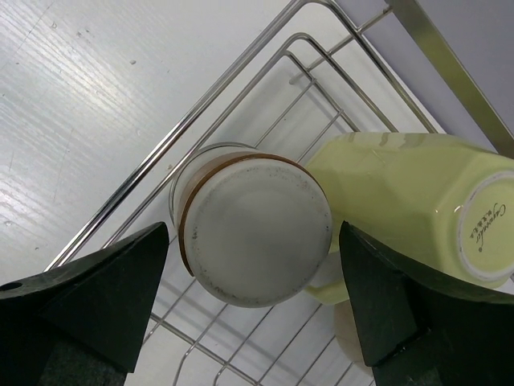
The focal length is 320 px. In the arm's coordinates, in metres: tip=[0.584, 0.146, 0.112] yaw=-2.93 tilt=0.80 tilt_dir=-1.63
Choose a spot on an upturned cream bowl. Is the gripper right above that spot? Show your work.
Upturned cream bowl: pixel (257, 249)
Going straight down, the gripper lands at: (252, 230)
Gap right in the picture ≈ -0.003 m
Gap up in the picture ≈ -0.003 m
Picture right, in the arm's axes = (cos(yaw), sin(yaw)) = (cos(-2.93), sin(-2.93)) = (-0.978, -0.210)
Picture up, in the arm's axes = (-sin(yaw), cos(yaw)) = (0.210, -0.978)
Move = gap right · picture right + gap up · picture up = -0.003 · (-0.978, -0.210) + (-0.003) · (0.210, -0.978) = (0.002, 0.004) m
New position = tip + move = (0.584, 0.146) + (0.002, 0.004) = (0.586, 0.150) m
Distance to move = √(0.002² + 0.004²) = 0.004 m
Lined up (within 0.02 m)? 0.004 < 0.02, so yes
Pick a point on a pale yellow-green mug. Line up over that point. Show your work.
Pale yellow-green mug: pixel (401, 201)
Going straight down, the gripper lands at: (252, 230)
Gap right in the picture ≈ 0.057 m
Gap up in the picture ≈ 0.016 m
Picture right, in the arm's axes = (cos(yaw), sin(yaw)) = (cos(-2.93), sin(-2.93)) = (-0.978, -0.210)
Picture up, in the arm's axes = (-sin(yaw), cos(yaw)) = (0.210, -0.978)
Move = gap right · picture right + gap up · picture up = 0.057 · (-0.978, -0.210) + 0.016 · (0.210, -0.978) = (-0.052, -0.028) m
New position = tip + move = (0.584, 0.146) + (-0.052, -0.028) = (0.532, 0.118) m
Distance to move = √((-0.052)² + (-0.028)²) = 0.059 m
Lined up before the move (within 0.02 m)? 0.059 ≥ 0.02, so no
